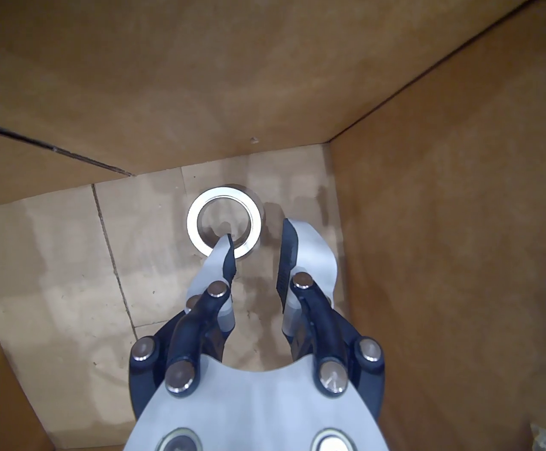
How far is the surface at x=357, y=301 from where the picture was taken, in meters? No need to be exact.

0.16 meters

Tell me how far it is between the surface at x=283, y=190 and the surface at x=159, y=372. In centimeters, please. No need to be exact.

13 centimeters

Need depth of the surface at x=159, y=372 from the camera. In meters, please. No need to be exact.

0.06 meters

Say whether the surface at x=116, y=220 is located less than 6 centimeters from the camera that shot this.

no

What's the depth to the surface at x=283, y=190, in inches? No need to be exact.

6 inches

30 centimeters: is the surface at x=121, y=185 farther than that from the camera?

no

